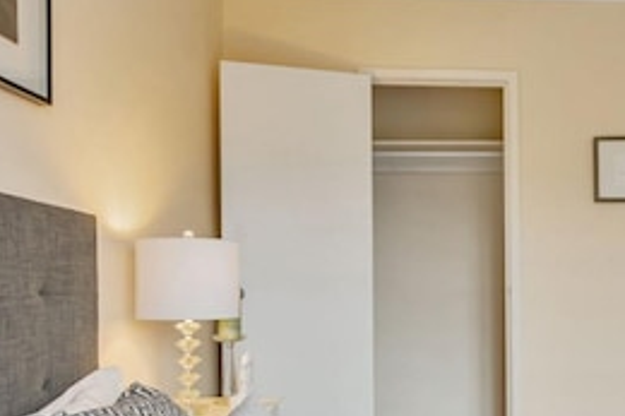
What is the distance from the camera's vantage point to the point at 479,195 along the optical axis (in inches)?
169

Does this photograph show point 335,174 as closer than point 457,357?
Yes

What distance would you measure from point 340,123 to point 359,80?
0.24 m

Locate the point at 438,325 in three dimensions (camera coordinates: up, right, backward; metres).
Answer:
(-0.77, 0.83, -4.26)

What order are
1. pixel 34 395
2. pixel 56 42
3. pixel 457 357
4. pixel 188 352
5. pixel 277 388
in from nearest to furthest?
1. pixel 34 395
2. pixel 56 42
3. pixel 188 352
4. pixel 277 388
5. pixel 457 357

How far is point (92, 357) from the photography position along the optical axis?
199 cm

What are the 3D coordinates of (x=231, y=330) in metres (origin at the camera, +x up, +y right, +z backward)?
(-0.48, -0.28, -2.70)

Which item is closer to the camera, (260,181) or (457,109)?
(260,181)

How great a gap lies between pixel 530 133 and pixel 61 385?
2590 millimetres

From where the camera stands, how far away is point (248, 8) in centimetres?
378

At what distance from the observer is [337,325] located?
3.27 metres

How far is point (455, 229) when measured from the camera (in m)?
4.30

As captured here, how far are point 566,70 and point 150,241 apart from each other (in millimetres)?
2383

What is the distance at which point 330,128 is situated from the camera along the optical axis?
3.38m

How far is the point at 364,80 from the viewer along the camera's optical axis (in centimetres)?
341

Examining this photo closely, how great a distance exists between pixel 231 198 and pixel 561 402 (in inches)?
77.9

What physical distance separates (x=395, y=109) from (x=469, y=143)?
1.78 feet

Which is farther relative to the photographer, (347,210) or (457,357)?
(457,357)

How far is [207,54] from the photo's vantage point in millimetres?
3530

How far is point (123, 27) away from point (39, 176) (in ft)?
2.59

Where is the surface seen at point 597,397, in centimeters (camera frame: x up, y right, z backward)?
(-102, 152, -329)

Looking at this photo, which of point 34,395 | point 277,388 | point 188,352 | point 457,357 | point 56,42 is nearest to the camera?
point 34,395

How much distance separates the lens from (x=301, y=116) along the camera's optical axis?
11.1ft
